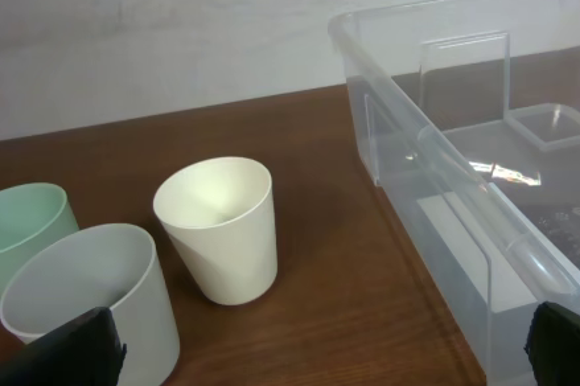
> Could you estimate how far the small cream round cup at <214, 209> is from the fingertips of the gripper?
24.1 centimeters.
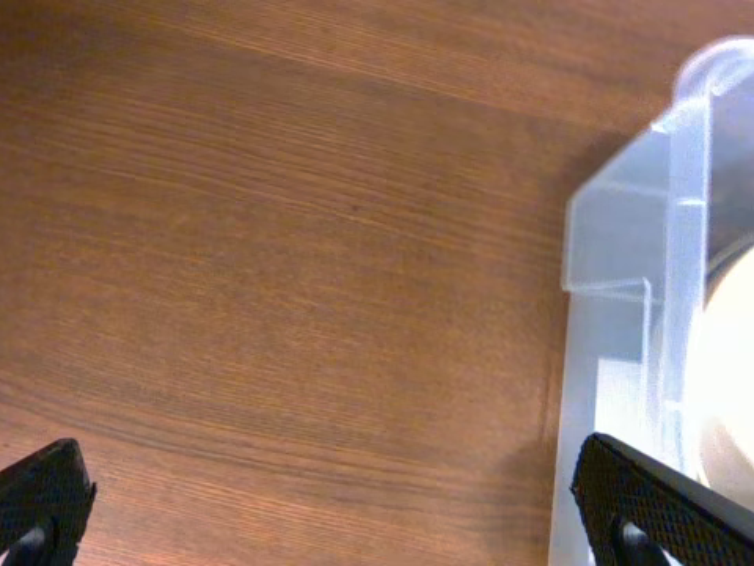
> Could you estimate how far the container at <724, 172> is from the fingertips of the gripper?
32.2 centimeters.
